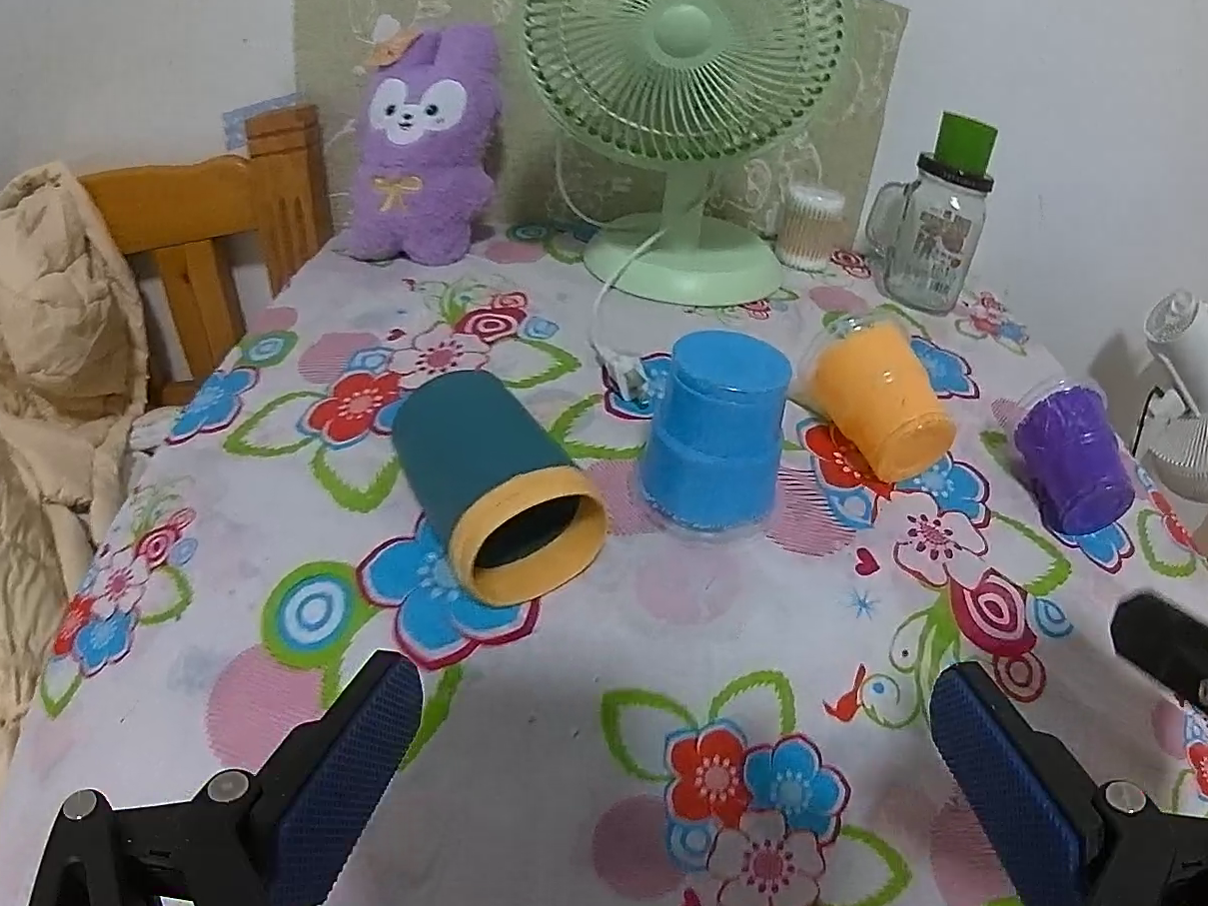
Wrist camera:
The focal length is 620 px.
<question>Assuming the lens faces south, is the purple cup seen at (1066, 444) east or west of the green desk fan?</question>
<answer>west</answer>
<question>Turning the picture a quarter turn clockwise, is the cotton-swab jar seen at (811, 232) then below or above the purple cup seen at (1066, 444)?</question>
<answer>above</answer>
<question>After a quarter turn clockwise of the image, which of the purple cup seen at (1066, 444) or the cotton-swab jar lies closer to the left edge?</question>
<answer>the purple cup</answer>
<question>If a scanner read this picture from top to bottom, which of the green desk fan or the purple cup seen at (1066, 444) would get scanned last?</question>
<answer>the purple cup</answer>
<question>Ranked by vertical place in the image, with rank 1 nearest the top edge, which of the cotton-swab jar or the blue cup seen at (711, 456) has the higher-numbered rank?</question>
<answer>the blue cup</answer>
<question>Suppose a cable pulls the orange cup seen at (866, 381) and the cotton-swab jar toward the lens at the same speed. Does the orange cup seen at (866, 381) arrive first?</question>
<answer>yes</answer>
